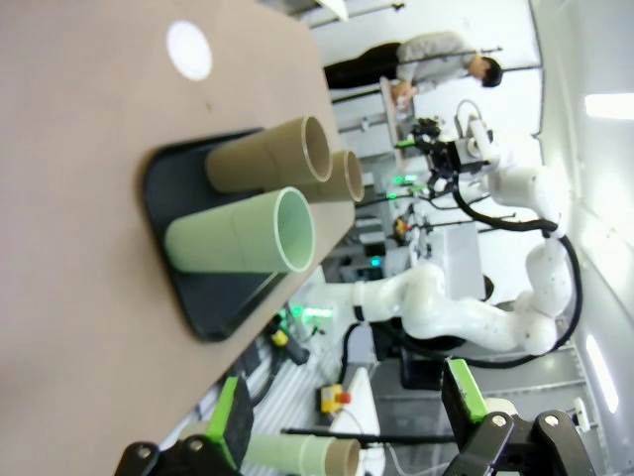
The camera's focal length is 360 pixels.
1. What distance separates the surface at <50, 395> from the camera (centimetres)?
24cm
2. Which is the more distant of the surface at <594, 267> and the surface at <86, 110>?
the surface at <594, 267>
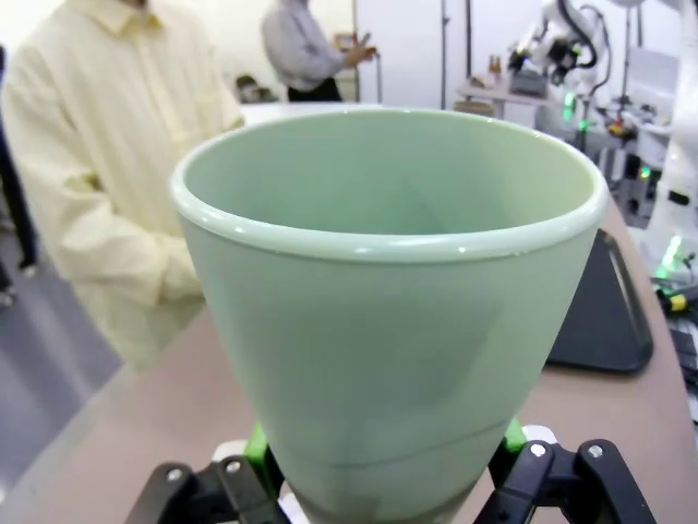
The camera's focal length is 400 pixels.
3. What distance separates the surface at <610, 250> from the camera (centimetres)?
54cm
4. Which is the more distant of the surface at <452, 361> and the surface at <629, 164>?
the surface at <629, 164>
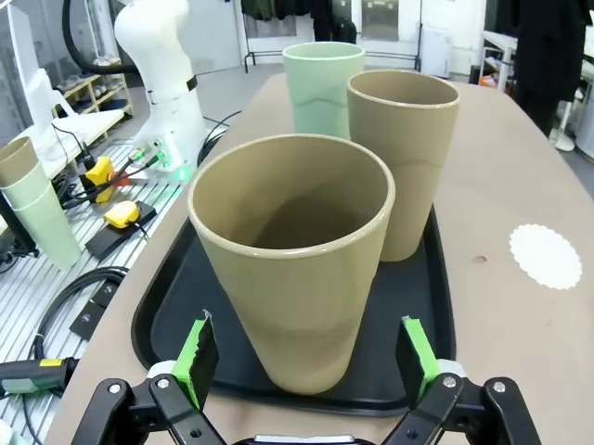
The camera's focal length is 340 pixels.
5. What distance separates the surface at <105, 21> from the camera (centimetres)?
350cm
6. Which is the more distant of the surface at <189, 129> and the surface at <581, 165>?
the surface at <581, 165>
